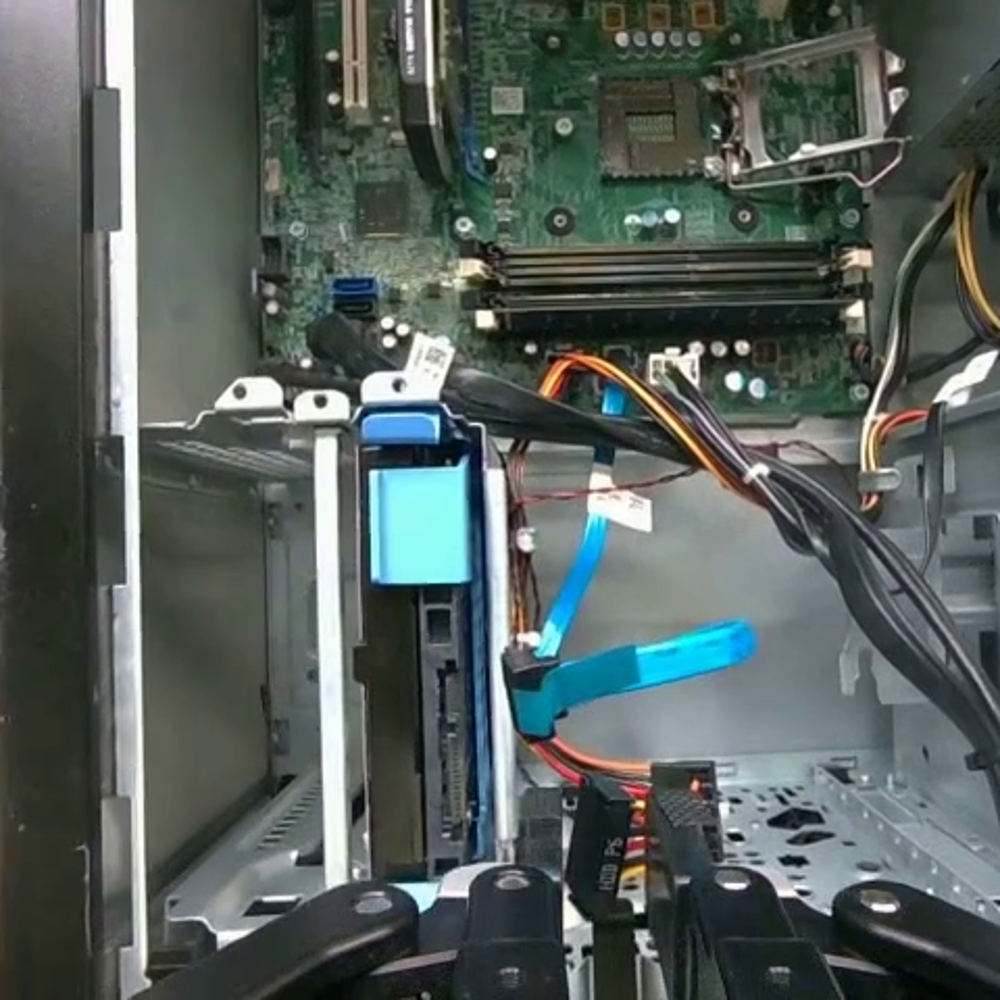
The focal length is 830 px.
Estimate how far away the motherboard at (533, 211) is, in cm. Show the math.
True size: about 24.2 cm
Endpoints: (263, 211), (863, 211)
Size in the image = 863 - 263 = 600 px
Depth = focal length * true size / size in the image = 830 * 24.2 / 600 = 33.5 cm
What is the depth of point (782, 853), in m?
0.263
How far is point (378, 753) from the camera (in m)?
0.189
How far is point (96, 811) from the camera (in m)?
0.169
